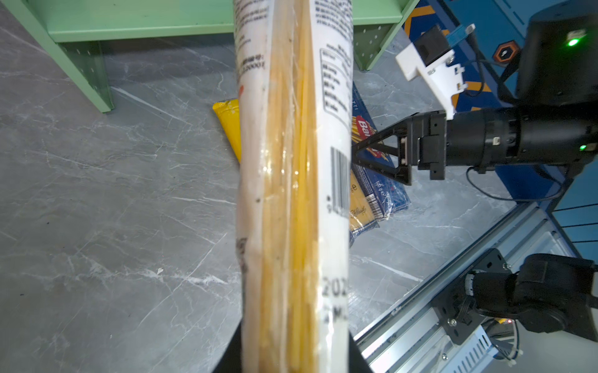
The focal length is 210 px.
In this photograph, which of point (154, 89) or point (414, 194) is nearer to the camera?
point (154, 89)

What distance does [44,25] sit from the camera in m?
0.20

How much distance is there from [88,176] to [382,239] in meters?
0.45

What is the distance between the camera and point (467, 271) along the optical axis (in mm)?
388

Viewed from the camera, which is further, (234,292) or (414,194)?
(414,194)

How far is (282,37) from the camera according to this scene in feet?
0.26

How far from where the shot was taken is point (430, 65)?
0.735 feet

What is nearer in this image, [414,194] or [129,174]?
[129,174]

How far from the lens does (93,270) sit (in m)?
0.25

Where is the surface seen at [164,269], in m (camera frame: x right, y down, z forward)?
(-0.165, 0.106, 0.272)

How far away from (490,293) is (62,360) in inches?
22.54

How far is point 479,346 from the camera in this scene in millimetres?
355

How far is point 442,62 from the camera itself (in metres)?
0.22

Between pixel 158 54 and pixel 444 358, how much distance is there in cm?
66.8

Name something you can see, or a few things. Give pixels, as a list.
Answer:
- bag [291, 193]

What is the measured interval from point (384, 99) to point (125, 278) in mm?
553

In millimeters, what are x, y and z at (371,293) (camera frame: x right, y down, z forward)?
(128, 166, 335)

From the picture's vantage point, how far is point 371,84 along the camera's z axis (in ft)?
1.58
